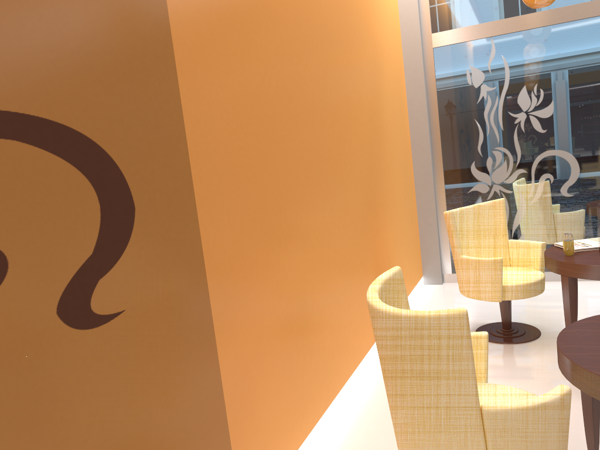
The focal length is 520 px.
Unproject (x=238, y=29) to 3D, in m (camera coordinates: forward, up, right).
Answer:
(2.30, 0.86, -0.27)

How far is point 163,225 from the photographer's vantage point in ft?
5.75

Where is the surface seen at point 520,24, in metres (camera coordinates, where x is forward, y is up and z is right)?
(5.02, 1.93, 2.13)

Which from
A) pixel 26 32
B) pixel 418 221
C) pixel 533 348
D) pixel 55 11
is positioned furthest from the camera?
pixel 418 221

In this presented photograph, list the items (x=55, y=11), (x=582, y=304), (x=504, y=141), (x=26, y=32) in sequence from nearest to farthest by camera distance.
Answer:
(x=26, y=32)
(x=55, y=11)
(x=582, y=304)
(x=504, y=141)

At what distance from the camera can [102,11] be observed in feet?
5.09

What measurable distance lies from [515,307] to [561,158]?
1.58 metres

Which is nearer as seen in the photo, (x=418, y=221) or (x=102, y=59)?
(x=102, y=59)

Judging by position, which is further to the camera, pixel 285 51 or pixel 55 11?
pixel 285 51

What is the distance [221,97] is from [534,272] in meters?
2.94

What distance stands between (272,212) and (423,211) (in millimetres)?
3436

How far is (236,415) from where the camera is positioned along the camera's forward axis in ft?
6.88

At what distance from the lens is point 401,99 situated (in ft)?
17.2

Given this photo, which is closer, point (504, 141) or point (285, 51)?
point (285, 51)

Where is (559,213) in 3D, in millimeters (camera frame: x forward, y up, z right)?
(5162, 114, 2582)

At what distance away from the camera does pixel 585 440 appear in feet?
8.39

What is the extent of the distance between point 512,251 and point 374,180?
4.18 feet

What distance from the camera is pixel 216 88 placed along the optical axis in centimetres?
210

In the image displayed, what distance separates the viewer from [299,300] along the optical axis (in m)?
2.72

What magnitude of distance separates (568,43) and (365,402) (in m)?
3.91

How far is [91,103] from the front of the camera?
1.49 meters

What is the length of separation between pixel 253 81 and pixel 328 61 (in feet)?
3.58

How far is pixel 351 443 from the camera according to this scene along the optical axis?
2783 mm
